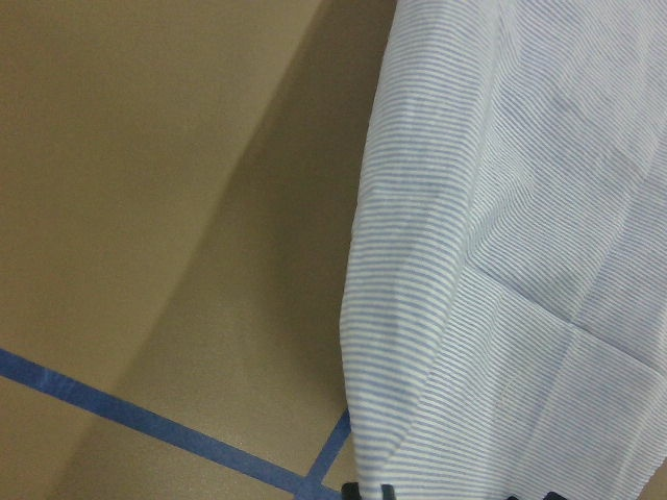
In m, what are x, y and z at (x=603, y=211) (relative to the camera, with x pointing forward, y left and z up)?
(0.286, -0.159, 0.024)

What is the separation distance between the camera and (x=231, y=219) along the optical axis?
215mm

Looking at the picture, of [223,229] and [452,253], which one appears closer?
[452,253]

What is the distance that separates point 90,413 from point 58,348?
30 millimetres

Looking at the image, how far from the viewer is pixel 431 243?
0.618 feet

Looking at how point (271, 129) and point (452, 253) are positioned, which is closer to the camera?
point (452, 253)

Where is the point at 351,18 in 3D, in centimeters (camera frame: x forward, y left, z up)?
(22.7, -0.8, 11.0)

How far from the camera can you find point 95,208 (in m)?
0.20

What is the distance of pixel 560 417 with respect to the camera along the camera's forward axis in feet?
0.92

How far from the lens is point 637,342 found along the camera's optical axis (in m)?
0.30

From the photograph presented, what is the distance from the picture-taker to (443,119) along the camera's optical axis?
207 millimetres

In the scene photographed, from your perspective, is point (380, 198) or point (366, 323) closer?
point (366, 323)

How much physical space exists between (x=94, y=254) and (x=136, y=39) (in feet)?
0.29

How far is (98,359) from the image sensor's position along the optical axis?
201 mm

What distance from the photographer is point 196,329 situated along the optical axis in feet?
0.70

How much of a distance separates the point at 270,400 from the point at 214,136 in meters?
0.12

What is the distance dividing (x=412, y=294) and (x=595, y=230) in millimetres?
168

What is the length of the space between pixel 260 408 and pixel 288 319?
1.73 inches

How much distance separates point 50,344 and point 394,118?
16.7 centimetres

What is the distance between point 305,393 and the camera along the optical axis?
0.23 m

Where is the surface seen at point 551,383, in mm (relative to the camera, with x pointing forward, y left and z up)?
(278, -125, -75)
